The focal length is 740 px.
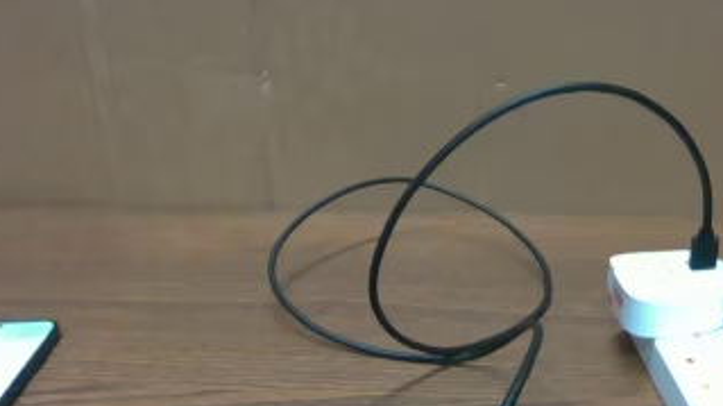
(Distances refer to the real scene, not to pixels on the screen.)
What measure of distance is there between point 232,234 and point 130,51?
0.17m

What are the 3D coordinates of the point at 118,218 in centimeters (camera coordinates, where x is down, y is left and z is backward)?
(1.5, 20.9, -65.5)

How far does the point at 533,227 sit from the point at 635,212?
9.3 cm

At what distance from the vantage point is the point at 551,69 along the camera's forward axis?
0.58 meters

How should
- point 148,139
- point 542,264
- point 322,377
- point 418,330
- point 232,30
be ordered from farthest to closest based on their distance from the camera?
point 148,139
point 232,30
point 542,264
point 418,330
point 322,377

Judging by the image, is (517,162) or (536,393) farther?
(517,162)

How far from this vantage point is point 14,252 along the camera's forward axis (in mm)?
602

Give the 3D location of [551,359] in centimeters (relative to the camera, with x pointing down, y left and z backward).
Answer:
(9.3, -11.3, -42.6)

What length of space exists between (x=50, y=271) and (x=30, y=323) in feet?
0.24

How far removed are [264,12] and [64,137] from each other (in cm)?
21.9

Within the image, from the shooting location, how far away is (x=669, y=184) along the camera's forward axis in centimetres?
59.8

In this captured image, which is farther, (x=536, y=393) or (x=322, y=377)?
(x=322, y=377)

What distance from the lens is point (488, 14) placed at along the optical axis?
0.57 meters

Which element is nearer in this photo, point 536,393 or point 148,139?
point 536,393

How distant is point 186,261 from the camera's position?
572 mm

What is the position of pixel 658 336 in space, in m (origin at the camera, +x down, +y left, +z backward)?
(0.074, -0.164, -0.392)

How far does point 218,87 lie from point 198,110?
0.03 m

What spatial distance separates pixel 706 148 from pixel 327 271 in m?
0.32

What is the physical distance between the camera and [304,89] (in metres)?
0.62

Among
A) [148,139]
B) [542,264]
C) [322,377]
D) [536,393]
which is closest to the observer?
[536,393]

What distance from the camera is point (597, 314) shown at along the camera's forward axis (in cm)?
46.8

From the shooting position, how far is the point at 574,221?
1.972 ft

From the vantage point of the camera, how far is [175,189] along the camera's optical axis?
26.44 inches
